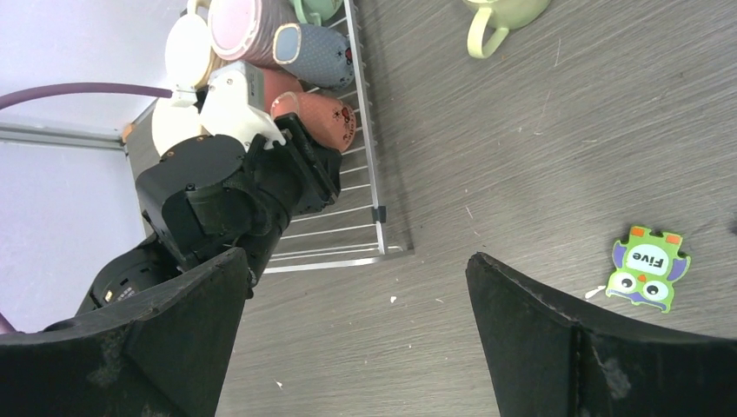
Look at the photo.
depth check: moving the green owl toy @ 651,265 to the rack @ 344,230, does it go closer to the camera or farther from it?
farther
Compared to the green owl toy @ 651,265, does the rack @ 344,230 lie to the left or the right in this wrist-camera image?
left
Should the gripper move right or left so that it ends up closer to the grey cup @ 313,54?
left
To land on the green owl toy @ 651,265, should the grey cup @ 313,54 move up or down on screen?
down
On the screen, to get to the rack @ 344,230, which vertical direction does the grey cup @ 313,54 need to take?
down
